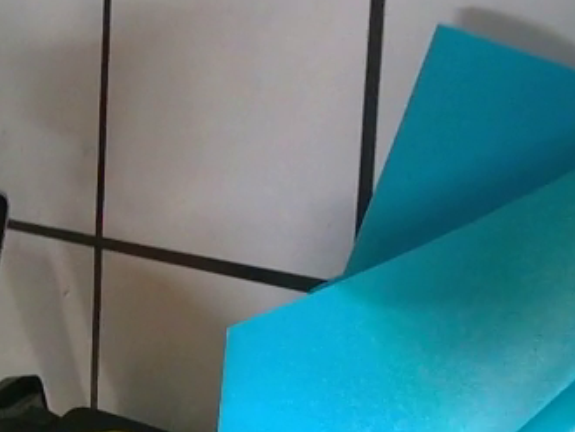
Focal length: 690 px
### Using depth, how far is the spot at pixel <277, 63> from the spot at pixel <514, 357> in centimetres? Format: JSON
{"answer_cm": 8.7}

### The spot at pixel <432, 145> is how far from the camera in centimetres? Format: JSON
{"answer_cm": 13.1}

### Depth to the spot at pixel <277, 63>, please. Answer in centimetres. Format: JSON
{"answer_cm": 16.3}

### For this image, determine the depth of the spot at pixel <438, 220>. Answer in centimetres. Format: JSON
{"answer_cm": 13.1}

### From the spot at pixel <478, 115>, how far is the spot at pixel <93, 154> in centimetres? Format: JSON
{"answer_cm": 13.2}

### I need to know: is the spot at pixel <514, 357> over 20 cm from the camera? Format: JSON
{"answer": false}

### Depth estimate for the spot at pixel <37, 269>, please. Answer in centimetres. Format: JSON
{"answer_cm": 24.0}

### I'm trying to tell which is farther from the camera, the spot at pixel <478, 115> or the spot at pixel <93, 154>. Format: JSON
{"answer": "spot at pixel <93, 154>"}

